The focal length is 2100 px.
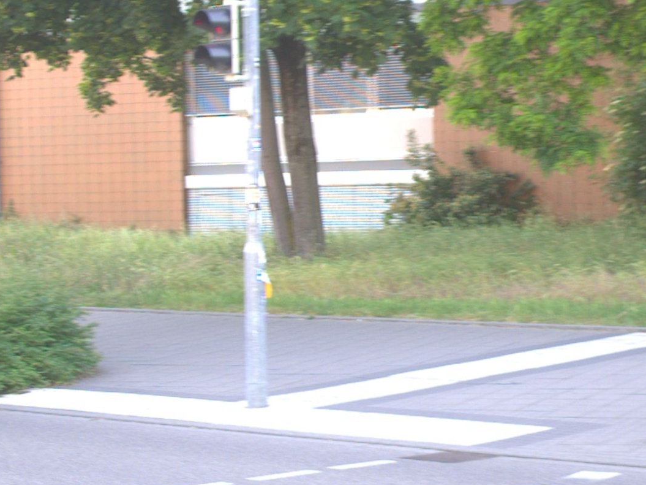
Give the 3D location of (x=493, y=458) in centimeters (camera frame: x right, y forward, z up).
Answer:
(112, 1371, -141)

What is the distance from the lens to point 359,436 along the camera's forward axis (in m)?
15.0

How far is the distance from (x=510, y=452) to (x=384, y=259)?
14.9m

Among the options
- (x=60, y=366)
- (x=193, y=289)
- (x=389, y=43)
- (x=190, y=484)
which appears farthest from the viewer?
(x=193, y=289)

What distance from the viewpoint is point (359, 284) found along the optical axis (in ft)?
84.5

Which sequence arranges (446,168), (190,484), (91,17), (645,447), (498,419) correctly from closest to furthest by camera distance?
1. (190,484)
2. (645,447)
3. (498,419)
4. (91,17)
5. (446,168)

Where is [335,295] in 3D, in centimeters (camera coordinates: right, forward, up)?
(15, 2587, -65)

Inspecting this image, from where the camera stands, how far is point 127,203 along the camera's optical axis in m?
44.2

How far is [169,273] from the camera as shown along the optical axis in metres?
28.9

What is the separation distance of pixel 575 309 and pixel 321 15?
4368mm

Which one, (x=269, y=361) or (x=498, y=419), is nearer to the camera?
(x=498, y=419)

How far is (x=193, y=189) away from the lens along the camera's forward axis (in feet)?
142

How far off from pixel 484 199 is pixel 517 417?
22.9 metres

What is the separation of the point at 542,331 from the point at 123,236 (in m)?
15.4

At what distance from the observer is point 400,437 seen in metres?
14.8

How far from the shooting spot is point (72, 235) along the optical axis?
3706 cm

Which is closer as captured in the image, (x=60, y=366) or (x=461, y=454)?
(x=461, y=454)

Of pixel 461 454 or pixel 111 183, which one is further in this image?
pixel 111 183

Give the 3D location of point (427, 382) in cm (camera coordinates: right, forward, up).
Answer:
(89, 1796, -119)

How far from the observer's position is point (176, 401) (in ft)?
57.7

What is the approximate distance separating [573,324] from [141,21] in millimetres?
9423

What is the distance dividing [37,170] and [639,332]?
2627 cm

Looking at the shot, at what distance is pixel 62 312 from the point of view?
19689mm
